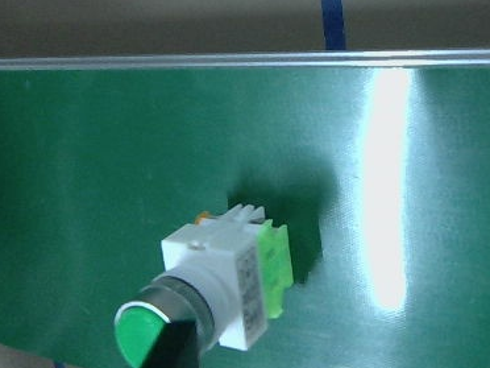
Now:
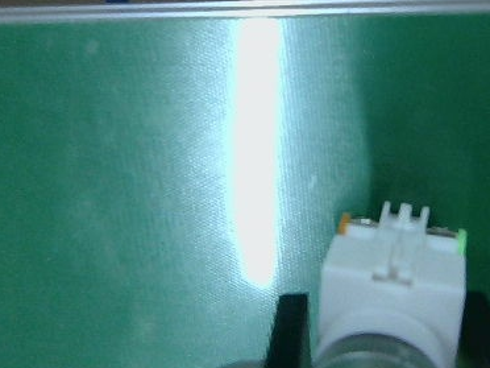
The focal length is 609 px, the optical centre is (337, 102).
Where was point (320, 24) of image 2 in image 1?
out of view
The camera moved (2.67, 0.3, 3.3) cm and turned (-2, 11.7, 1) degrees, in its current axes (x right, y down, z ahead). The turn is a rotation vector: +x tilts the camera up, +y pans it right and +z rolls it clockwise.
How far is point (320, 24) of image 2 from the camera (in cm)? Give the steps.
Same point in image 1: out of view, so can't triangulate
Depth ≈ 14.8 cm
